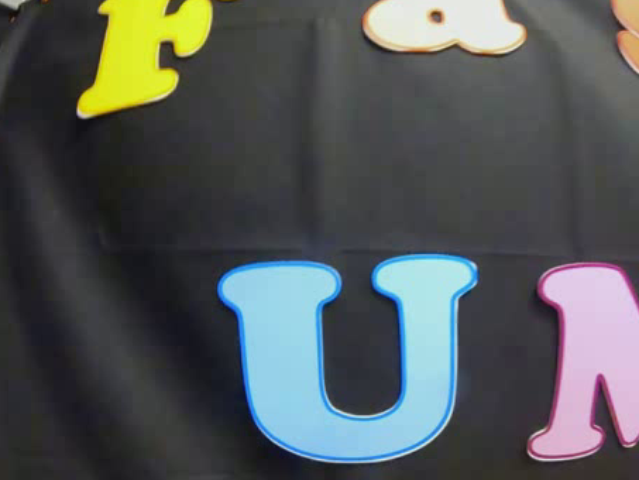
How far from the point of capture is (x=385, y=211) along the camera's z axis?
1.893 feet

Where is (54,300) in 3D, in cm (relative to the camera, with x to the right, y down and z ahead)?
(-41.6, 8.8, 61.6)

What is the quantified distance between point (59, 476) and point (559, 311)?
82.5 cm

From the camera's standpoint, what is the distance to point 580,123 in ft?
1.784

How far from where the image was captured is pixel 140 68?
673mm

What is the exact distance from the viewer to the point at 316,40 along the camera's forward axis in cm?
64.3

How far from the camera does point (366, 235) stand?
1.890 feet

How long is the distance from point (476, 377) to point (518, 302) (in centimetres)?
12.1

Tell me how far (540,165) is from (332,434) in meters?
0.491

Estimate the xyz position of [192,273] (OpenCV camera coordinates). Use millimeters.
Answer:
(-177, 49, 612)

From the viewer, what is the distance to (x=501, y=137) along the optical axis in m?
0.565

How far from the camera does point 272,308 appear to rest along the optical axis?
1.912ft

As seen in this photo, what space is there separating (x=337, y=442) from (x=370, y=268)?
262 mm

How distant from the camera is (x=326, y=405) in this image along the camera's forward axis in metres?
0.544

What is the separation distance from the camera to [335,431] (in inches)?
21.09

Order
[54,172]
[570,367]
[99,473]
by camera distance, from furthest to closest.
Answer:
[54,172] → [99,473] → [570,367]

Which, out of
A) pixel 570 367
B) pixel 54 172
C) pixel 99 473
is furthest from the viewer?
pixel 54 172

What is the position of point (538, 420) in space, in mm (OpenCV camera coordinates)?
(285, 250, 487)

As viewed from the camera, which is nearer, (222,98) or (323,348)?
(323,348)

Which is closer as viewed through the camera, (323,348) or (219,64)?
(323,348)

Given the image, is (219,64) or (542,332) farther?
(219,64)

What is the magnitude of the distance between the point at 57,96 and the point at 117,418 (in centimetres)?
64.2

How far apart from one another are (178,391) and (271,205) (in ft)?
1.068
